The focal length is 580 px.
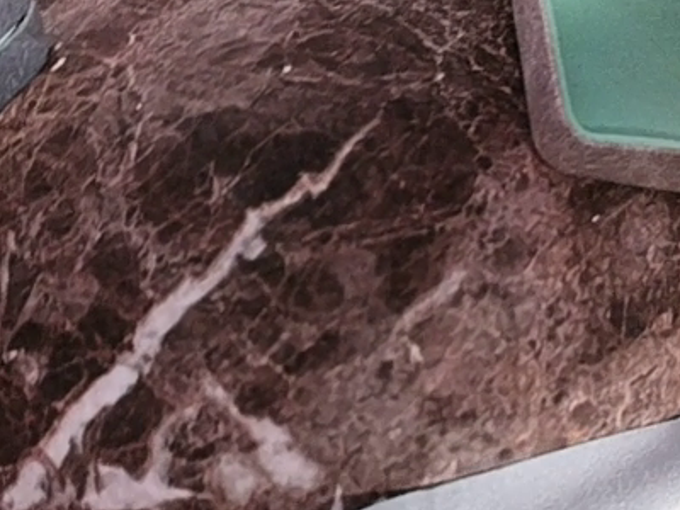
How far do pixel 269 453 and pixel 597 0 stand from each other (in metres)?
0.132

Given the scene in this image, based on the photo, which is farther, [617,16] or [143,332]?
[617,16]

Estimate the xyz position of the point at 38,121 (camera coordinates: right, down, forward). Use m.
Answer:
(-0.063, -0.029, 0.110)

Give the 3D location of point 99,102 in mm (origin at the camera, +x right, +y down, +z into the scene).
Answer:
(-50, -32, 113)

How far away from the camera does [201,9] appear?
0.396 feet

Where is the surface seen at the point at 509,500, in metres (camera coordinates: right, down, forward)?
(0.032, 0.046, 0.101)

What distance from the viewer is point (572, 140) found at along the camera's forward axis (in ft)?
0.344

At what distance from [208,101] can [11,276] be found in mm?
53

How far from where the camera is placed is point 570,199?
0.120 m

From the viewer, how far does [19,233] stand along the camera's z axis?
0.104 m

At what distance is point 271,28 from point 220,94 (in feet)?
0.065

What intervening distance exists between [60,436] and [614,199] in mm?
125

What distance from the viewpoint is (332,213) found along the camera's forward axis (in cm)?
11.2

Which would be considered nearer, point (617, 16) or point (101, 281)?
point (101, 281)

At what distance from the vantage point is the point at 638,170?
0.369 ft

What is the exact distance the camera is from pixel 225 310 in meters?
0.105

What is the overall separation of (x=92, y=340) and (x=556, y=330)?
91 mm

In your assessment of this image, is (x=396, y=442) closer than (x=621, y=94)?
Yes

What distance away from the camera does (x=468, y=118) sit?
12.1 cm

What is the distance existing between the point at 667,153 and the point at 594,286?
3.2cm

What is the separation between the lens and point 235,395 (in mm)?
102
